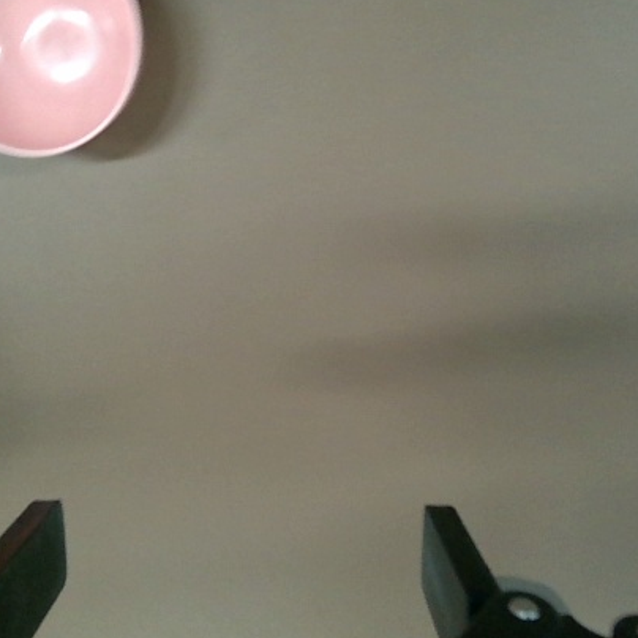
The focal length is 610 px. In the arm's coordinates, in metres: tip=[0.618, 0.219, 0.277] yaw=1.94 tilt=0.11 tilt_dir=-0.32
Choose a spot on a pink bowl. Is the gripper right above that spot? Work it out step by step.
Pink bowl: at (24, 19)
Where the gripper would land: (298, 301)
Gap right in the image ≈ -0.179 m
Gap up in the image ≈ 0.192 m
Image right, in the arm's axes = (cos(yaw), sin(yaw)) = (cos(1.94), sin(1.94)) = (-0.361, 0.933)
Image up, in the arm's axes = (-sin(yaw), cos(yaw)) = (-0.933, -0.361)
Move = gap right · image right + gap up · image up = -0.179 · (-0.361, 0.933) + 0.192 · (-0.933, -0.361) = (-0.115, -0.236) m
Goal = tip + move = (0.618, 0.219) + (-0.115, -0.236) = (0.503, -0.017) m
Length of the move = √((-0.115)² + (-0.236)²) = 0.263 m
Lined up (within 0.02 m)? 0.263 ≥ 0.02, so no
